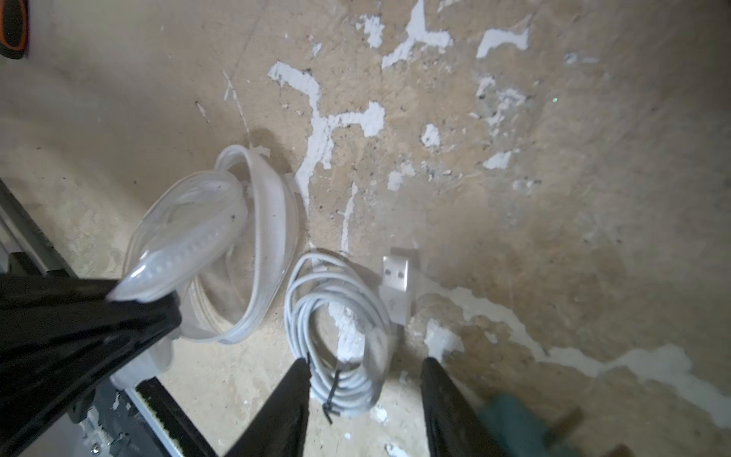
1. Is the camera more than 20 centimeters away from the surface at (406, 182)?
No
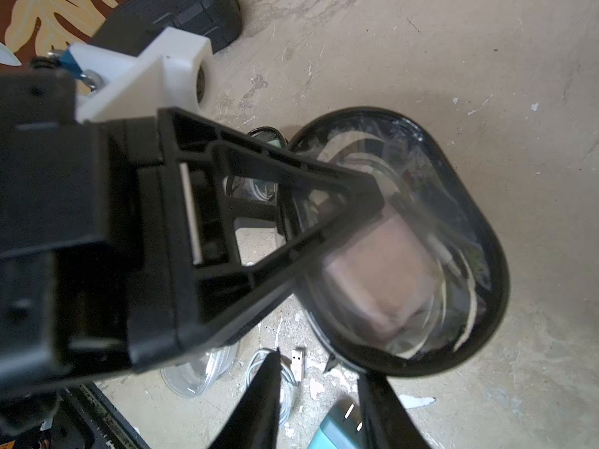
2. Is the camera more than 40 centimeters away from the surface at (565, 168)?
No
